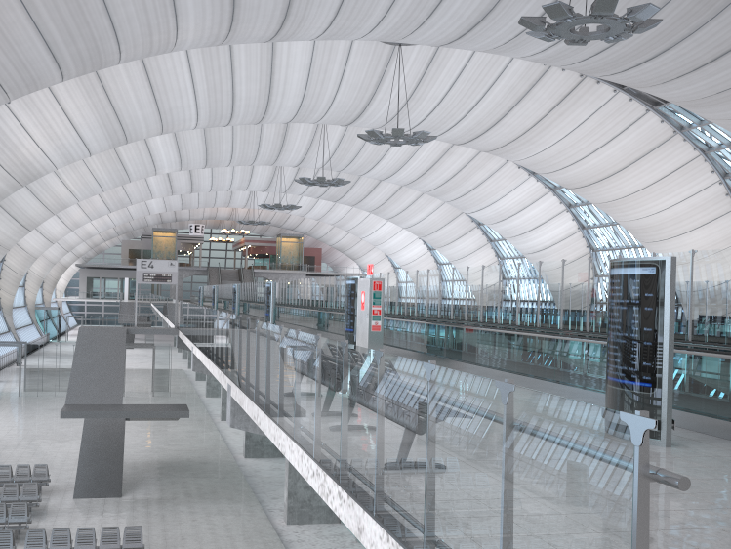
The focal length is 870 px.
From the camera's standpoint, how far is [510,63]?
151 feet

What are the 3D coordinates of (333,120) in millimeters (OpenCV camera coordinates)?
(-1946, -9238, 52279)

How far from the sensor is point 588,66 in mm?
37730

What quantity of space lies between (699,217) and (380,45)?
76.3 feet

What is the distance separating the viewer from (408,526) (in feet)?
15.6

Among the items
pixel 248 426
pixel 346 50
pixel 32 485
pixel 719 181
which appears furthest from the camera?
pixel 719 181

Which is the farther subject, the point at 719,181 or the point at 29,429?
the point at 719,181

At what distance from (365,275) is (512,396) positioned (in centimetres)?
2683

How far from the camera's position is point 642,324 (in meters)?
8.80

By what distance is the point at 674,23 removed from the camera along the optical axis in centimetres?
3263

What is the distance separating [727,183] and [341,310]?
97.5 ft

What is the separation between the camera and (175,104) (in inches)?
1804

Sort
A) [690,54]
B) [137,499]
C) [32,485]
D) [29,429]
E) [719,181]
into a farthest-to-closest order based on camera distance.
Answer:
[719,181]
[29,429]
[690,54]
[137,499]
[32,485]

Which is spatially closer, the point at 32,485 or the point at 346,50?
the point at 32,485

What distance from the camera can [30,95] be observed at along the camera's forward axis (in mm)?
41163

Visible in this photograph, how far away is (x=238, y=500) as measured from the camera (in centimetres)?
2641

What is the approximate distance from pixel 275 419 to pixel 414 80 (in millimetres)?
39824

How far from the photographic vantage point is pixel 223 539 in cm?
2216

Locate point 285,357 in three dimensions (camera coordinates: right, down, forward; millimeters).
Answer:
(-822, 848, 8852)

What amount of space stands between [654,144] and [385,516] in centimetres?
4893

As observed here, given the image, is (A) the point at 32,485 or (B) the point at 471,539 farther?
(A) the point at 32,485

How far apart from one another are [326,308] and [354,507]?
29.1m

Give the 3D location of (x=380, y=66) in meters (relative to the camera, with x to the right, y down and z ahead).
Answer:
(0.76, -10.90, 45.84)
